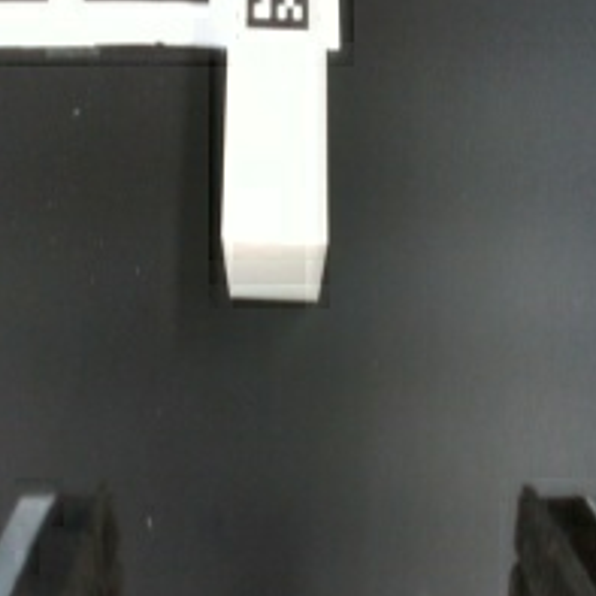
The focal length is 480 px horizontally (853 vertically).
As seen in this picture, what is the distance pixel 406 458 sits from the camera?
0.156 meters

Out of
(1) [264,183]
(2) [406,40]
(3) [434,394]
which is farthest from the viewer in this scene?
(2) [406,40]

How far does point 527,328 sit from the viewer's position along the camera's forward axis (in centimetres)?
16.6

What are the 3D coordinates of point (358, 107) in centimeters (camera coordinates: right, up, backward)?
(2.3, 4.0, -17.9)

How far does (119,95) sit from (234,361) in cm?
7.2

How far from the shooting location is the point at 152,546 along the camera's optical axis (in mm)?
147

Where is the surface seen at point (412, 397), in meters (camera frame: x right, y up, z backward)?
(0.038, -0.019, -0.160)

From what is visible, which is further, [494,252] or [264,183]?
[494,252]

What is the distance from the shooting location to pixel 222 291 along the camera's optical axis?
0.163 meters

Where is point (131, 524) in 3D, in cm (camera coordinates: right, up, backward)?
(-5.2, -4.0, -14.8)

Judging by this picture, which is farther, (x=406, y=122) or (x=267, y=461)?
(x=406, y=122)

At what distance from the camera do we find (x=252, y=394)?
0.516 ft

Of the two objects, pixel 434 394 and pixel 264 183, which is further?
pixel 434 394

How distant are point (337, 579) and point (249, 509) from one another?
3.0 cm

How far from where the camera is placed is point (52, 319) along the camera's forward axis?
0.158 m

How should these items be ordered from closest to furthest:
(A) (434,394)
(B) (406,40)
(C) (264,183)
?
(C) (264,183) < (A) (434,394) < (B) (406,40)

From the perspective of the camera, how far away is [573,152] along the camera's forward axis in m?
0.180

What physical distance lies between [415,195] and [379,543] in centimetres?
7.0

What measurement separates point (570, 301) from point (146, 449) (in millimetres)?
146

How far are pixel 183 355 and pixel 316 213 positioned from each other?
0.055 metres

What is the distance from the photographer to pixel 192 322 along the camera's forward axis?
16.1cm

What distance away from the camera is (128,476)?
0.151 meters

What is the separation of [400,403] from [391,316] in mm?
17
